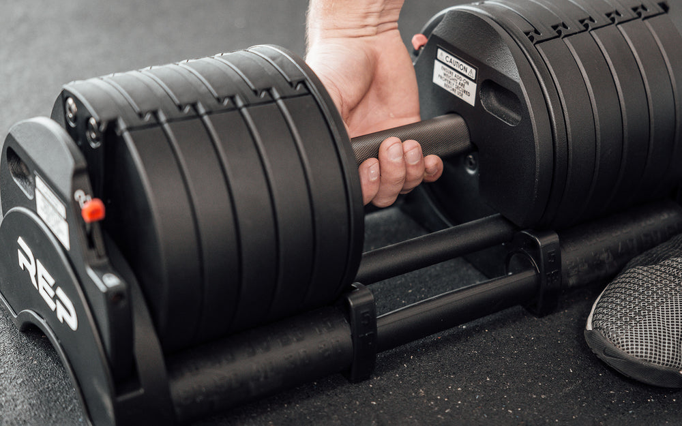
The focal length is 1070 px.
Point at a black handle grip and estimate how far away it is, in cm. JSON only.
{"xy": [423, 133], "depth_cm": 92.8}
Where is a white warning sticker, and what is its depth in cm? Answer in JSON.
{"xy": [52, 211], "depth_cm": 76.4}
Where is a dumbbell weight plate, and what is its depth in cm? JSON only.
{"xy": [305, 245], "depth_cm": 78.4}
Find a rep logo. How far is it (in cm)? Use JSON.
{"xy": [47, 286], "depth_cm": 80.8}
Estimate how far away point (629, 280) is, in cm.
91.6
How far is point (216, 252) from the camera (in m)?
0.75
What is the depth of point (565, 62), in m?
0.89
